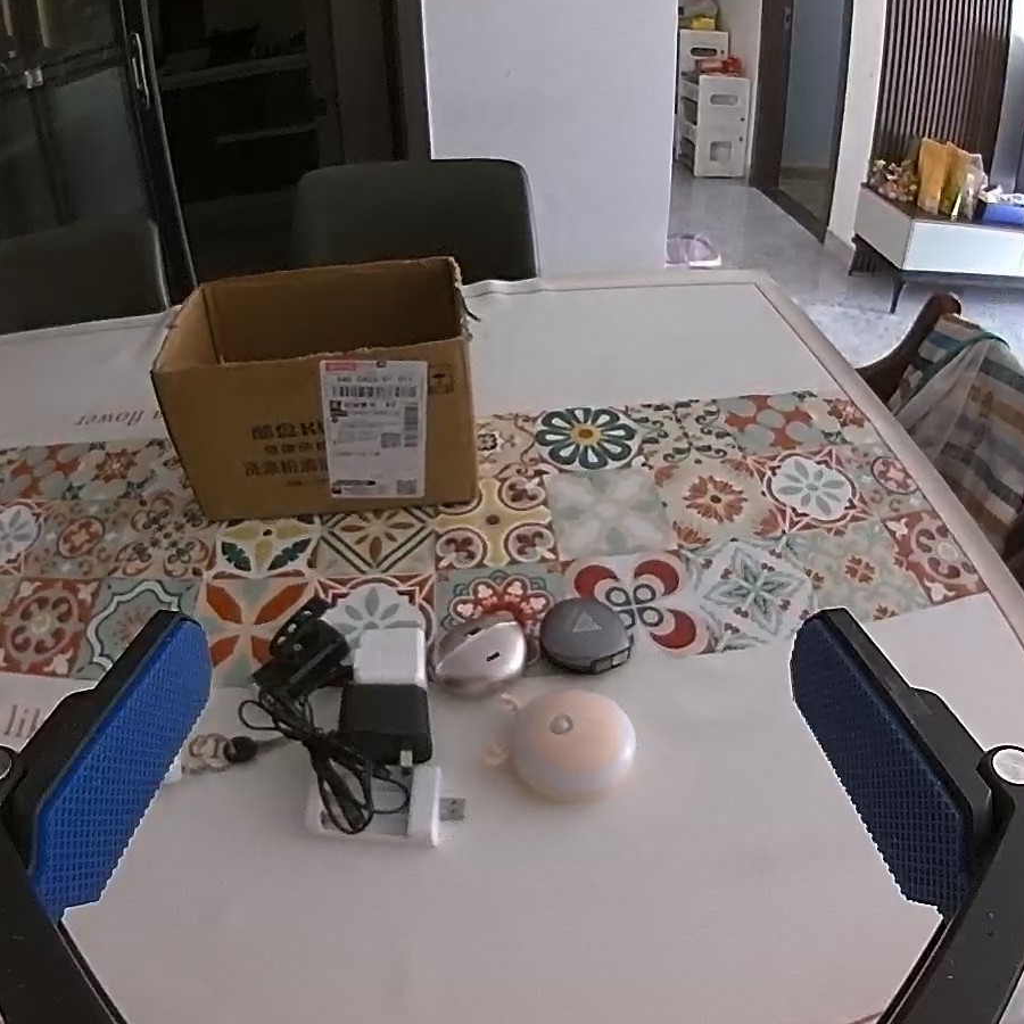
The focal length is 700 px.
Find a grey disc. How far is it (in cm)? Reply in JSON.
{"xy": [579, 637], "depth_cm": 42.7}
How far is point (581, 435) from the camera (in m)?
0.642
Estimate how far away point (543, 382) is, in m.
0.713
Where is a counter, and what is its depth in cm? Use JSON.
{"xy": [603, 906], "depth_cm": 30.5}
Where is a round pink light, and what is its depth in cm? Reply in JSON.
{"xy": [575, 745], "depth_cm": 35.7}
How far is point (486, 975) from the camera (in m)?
0.274
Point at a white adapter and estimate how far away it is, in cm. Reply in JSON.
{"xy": [377, 820], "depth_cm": 34.8}
